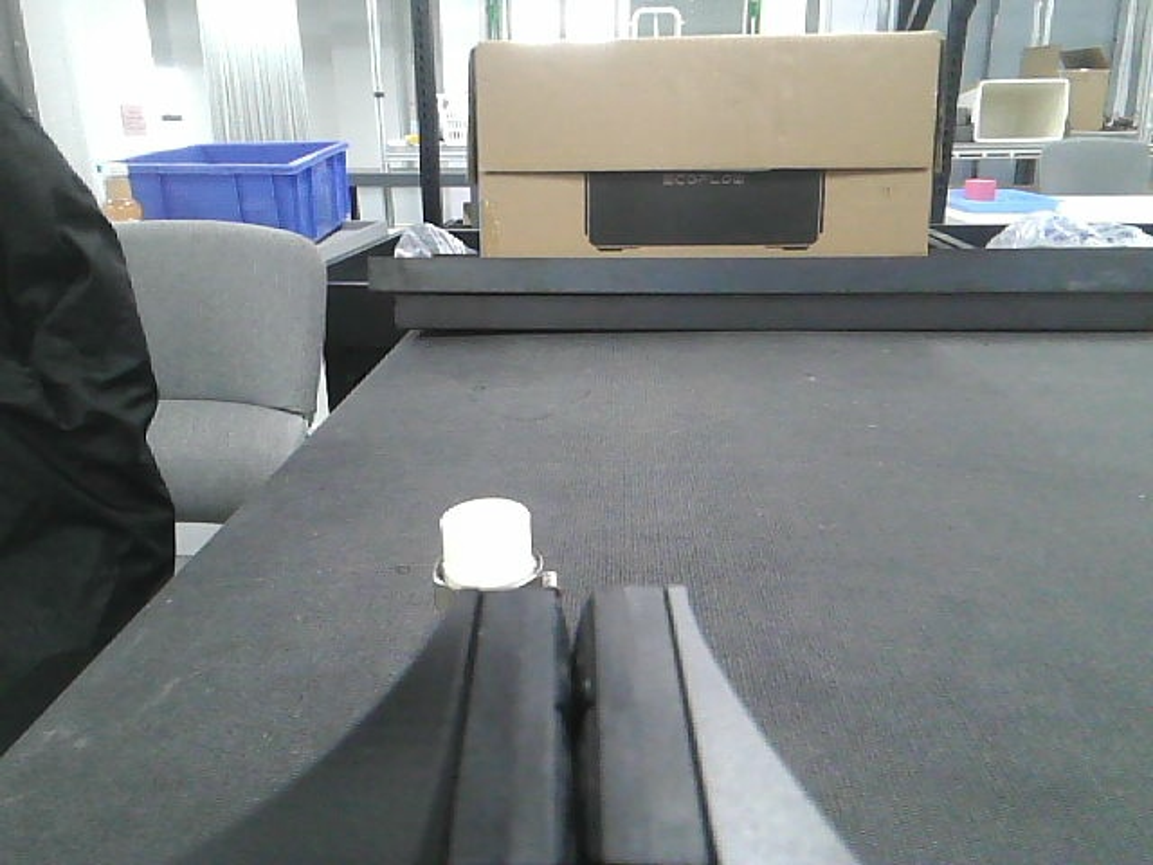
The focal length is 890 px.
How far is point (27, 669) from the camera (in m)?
0.597
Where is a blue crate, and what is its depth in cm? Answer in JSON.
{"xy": [244, 181], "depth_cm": 169.4}
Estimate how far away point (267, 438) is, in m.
1.286
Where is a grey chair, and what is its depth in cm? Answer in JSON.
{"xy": [226, 345], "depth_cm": 134.1}
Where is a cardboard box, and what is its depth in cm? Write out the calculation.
Pixel: (707, 109)
Endpoints: (471, 145), (934, 143)
Apparent span = sqrt((934 - 471)**2 + (145 - 143)**2) = 463 px
Real span ~ 46.1 cm
Distance = focal length * real span / apparent span = 890 * 46.1 / 463 = 88.6 cm
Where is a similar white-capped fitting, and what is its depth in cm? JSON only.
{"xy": [489, 546], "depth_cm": 35.5}
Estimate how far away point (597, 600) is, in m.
0.099
